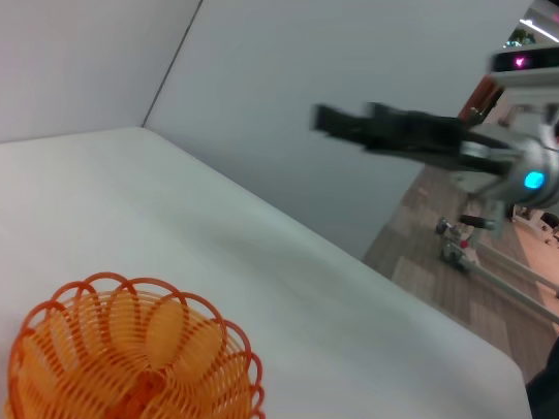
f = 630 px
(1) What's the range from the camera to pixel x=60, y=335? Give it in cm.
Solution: Maybe 36.3 cm.
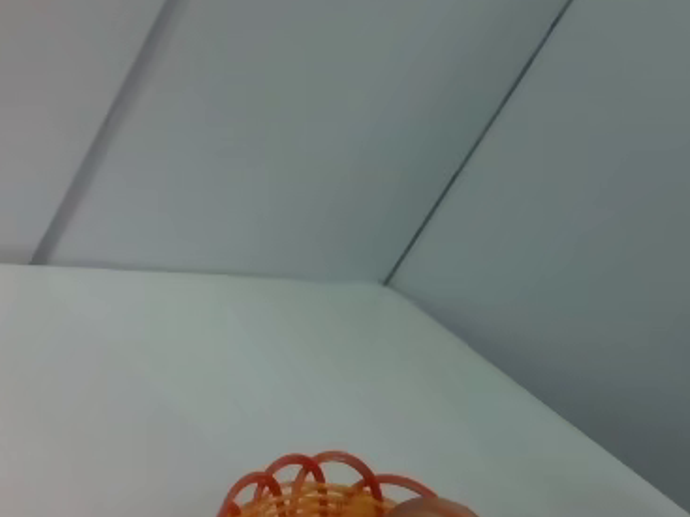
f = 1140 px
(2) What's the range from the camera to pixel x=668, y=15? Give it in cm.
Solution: Maybe 79.8 cm.
